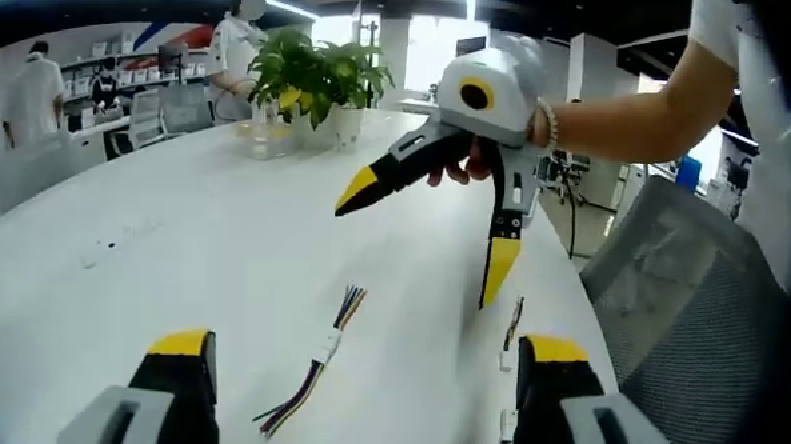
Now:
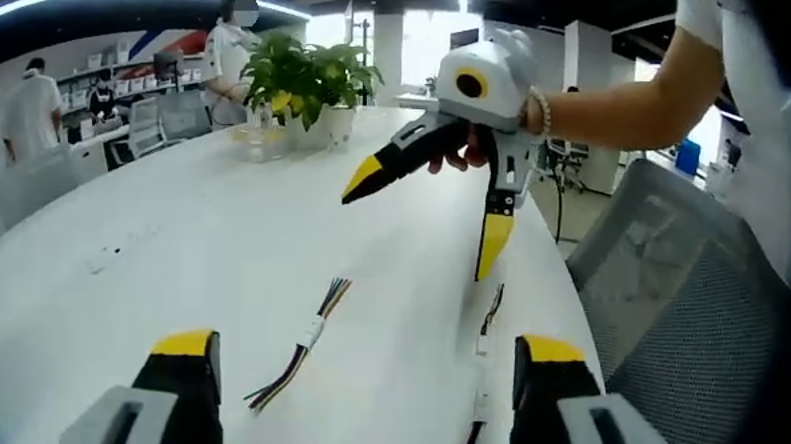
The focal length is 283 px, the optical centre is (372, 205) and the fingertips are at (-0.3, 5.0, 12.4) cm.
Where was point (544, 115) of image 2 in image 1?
[551, 128]
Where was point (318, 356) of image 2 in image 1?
[333, 372]
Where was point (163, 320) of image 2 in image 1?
[162, 317]
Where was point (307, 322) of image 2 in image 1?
[323, 336]
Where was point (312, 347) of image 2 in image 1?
[329, 362]
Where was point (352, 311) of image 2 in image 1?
[368, 322]
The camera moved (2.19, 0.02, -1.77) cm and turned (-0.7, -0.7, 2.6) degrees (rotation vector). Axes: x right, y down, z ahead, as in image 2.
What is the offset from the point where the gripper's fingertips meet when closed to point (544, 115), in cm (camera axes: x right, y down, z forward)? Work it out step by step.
Same point in image 1: (551, 128)
Lens distortion: too large to triangulate
Depth: about 23.1 cm
Right of the camera: about 17.1 cm
Down from the camera: about -9.0 cm
From the fingertips = (right, down, depth) - fingertips = (17.1, -9.0, 23.1) - (-0.3, 5.0, 12.4) = (17.4, -14.0, 10.7) cm
Between the fingers? no
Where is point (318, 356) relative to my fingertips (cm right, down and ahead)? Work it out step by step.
Same point in image 1: (333, 372)
Lens distortion: too large to triangulate
Depth: about 19.4 cm
Right of the camera: about -4.2 cm
Down from the camera: about 11.7 cm
From the fingertips = (right, down, depth) - fingertips = (-4.2, 11.7, 19.4) - (-0.3, 5.0, 12.4) = (-3.9, 6.7, 7.0) cm
Between the fingers? no
